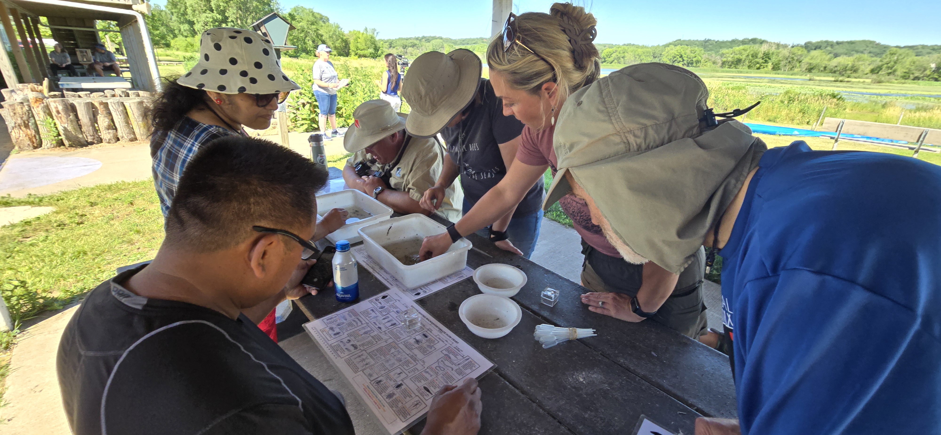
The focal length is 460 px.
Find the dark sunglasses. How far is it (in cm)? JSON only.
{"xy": [303, 243], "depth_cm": 86.4}
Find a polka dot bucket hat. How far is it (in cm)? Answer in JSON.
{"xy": [237, 64], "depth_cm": 135.9}
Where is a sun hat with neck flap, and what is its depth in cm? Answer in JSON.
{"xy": [652, 159], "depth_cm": 71.9}
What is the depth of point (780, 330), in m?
0.60
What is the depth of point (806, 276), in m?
0.59
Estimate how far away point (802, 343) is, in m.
0.58
